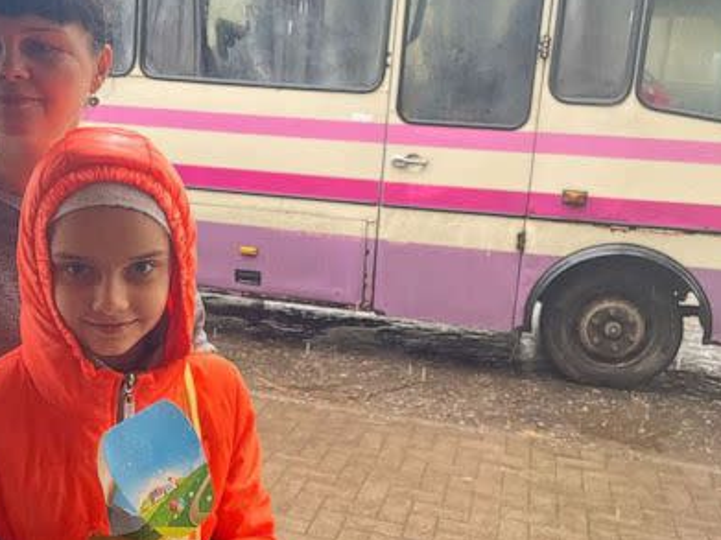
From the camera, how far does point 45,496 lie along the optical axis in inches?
48.4

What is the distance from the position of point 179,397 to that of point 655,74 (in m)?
5.17

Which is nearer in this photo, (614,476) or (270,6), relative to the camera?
(614,476)

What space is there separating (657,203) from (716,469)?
1780mm

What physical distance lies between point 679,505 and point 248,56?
4090 millimetres

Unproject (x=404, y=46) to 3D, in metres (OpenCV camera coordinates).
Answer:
(0.31, -1.56, 5.99)

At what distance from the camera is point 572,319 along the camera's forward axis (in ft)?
20.2

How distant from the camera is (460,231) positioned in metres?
6.05

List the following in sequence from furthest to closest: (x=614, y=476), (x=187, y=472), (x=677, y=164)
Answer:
(x=677, y=164) > (x=614, y=476) > (x=187, y=472)

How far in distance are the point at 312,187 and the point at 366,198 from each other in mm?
401

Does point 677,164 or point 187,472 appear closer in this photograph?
point 187,472

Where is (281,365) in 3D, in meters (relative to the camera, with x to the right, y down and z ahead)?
(-0.59, 0.71, 6.28)

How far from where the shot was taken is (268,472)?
4331 millimetres

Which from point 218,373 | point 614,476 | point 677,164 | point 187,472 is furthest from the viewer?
point 677,164

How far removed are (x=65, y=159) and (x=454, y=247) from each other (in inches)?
196

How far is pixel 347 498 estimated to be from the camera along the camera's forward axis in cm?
415

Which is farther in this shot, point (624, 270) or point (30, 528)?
point (624, 270)

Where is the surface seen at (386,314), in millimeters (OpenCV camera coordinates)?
(185, 324, 6264)

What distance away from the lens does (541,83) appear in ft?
19.2

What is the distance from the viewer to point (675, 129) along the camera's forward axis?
573 cm

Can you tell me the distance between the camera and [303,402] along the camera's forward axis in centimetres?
543

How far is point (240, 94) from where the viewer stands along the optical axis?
6200 millimetres

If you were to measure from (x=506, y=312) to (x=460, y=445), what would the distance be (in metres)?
1.43
